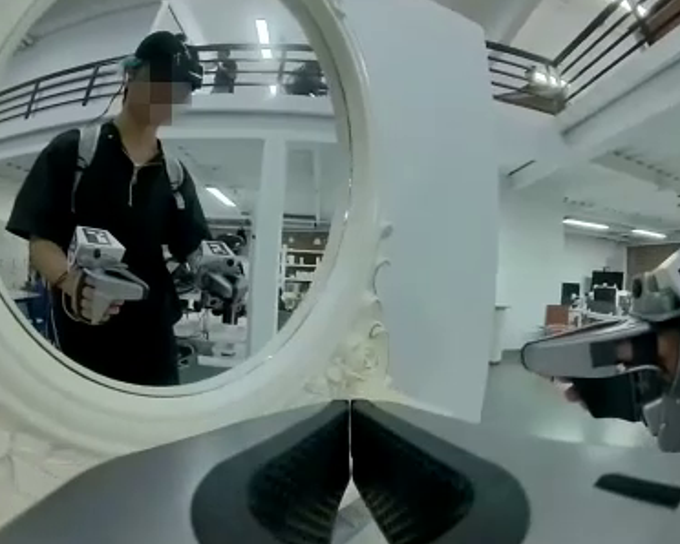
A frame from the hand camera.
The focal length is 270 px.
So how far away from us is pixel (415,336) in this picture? 74.0 centimetres.
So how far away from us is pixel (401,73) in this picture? 72.7 centimetres.
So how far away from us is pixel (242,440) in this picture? 7.4 centimetres.
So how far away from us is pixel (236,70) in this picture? 268.9 centimetres.
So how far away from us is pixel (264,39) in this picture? 271.3 centimetres.
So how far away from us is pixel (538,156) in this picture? 252.2 centimetres.
